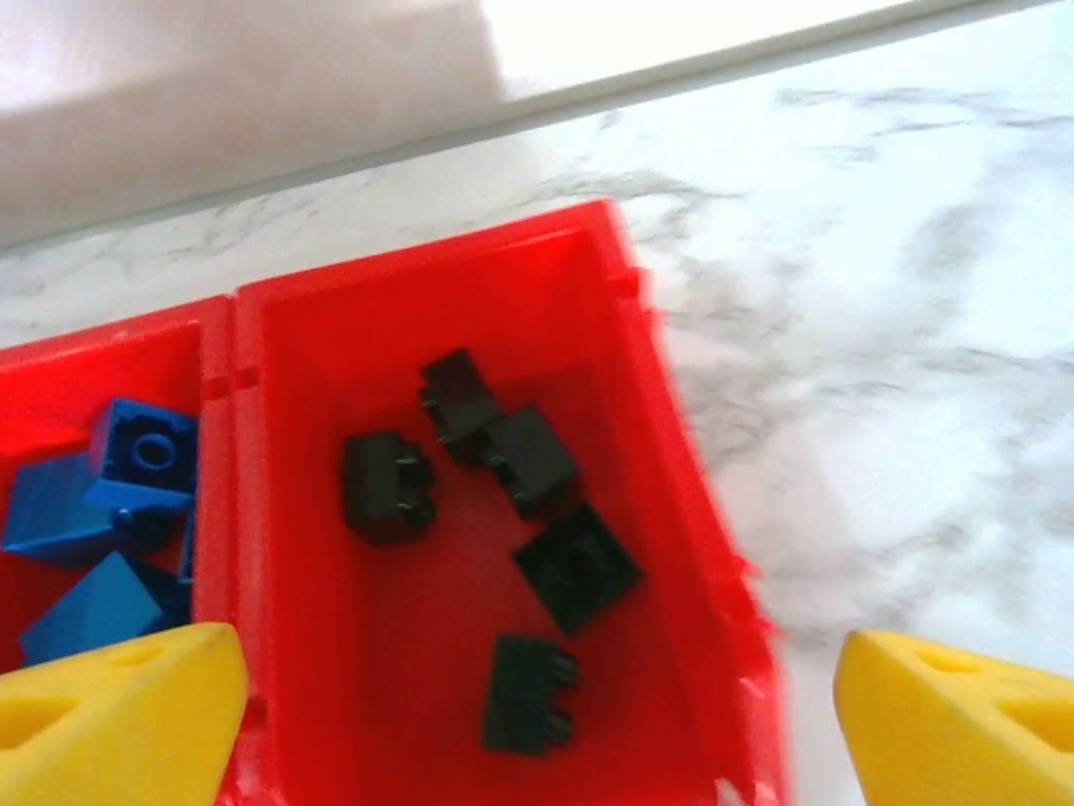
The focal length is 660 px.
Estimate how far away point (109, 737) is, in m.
0.07
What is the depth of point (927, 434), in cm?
23.9
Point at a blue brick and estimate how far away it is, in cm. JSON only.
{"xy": [54, 528], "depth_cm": 22.4}
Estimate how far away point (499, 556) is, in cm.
23.5
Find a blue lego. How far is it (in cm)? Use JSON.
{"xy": [125, 600], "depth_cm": 20.9}
